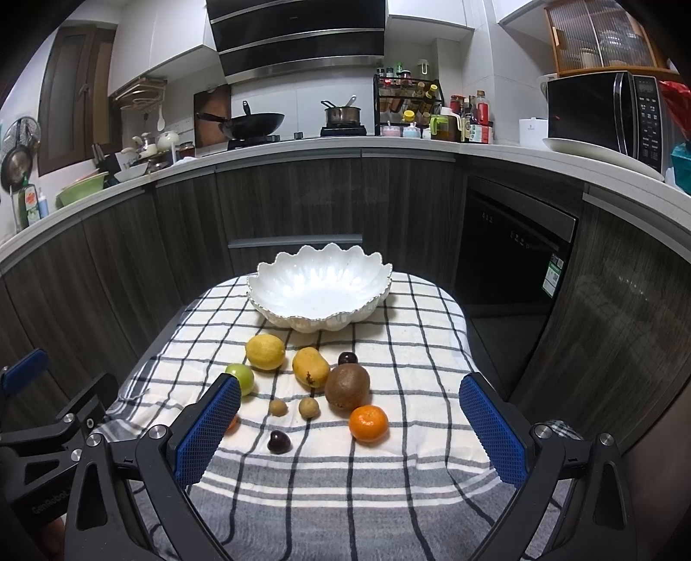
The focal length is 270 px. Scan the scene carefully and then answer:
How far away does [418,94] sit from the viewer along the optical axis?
998 millimetres

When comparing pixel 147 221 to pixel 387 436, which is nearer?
pixel 387 436

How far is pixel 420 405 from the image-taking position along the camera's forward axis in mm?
324

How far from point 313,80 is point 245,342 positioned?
1448 mm

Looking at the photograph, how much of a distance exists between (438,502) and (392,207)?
95.0 centimetres

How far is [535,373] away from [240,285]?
2.426 ft

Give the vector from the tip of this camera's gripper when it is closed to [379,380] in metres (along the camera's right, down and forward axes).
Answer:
(0.042, 0.083, 0.238)

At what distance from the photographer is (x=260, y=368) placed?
39.0cm

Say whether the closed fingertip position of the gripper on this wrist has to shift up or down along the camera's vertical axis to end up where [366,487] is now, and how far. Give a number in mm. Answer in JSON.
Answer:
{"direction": "down", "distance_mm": 165}

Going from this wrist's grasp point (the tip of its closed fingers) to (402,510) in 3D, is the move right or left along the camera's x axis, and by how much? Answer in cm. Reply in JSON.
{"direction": "right", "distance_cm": 5.3}

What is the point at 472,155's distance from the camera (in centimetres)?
75.4

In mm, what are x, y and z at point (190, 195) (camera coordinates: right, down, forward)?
(-689, -440, 942)

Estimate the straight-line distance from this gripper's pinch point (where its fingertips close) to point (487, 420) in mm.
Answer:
70

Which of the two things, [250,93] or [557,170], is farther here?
[250,93]

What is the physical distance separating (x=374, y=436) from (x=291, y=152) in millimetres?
945

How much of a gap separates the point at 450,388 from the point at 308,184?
2.838 feet

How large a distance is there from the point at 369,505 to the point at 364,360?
226 millimetres

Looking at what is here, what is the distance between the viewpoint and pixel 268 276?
559 mm

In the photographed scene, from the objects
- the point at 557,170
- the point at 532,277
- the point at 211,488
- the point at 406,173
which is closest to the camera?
the point at 211,488

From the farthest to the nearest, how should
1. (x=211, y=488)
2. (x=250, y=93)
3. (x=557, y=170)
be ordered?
(x=250, y=93), (x=557, y=170), (x=211, y=488)

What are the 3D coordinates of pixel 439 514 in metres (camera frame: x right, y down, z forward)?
(0.091, 0.222, 0.192)

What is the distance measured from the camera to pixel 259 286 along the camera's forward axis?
1.716ft

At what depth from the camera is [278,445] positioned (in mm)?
260

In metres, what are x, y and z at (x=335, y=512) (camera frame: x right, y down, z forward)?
(-0.014, 0.218, 0.205)

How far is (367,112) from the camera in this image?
121.3 centimetres

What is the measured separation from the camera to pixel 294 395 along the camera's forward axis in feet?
1.136
